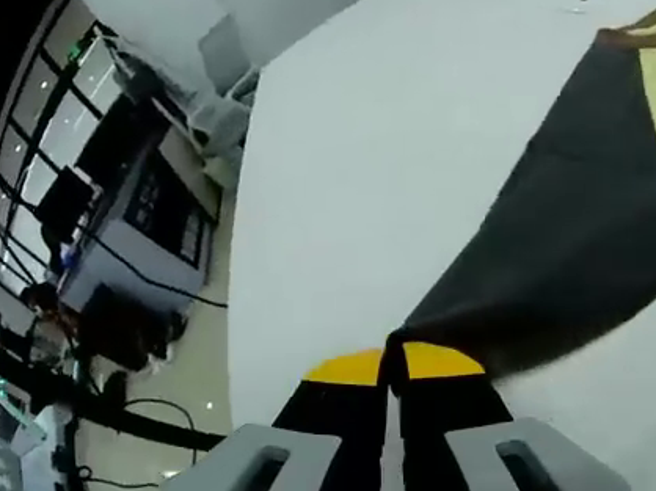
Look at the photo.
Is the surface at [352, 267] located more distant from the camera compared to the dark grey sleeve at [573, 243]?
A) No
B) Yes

B

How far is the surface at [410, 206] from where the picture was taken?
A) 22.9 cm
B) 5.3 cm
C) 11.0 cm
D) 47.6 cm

A

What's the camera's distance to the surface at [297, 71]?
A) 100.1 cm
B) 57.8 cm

B

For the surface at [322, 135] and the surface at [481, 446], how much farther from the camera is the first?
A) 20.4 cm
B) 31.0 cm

B

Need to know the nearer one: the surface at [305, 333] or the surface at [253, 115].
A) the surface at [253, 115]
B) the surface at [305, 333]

B

